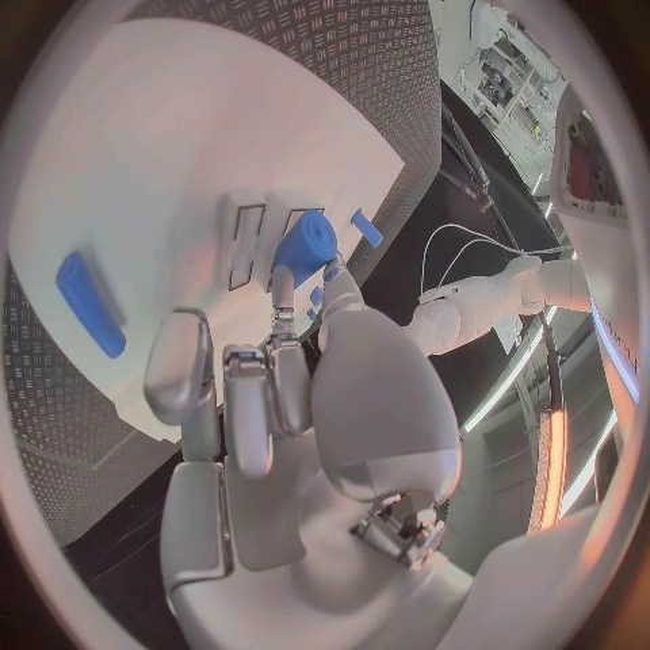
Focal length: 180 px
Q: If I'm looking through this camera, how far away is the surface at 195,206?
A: 7.3 cm
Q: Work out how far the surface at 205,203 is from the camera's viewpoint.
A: 7.7 cm
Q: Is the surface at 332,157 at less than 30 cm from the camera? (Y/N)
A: Y
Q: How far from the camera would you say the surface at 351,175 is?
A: 15.6 cm
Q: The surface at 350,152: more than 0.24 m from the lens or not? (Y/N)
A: N
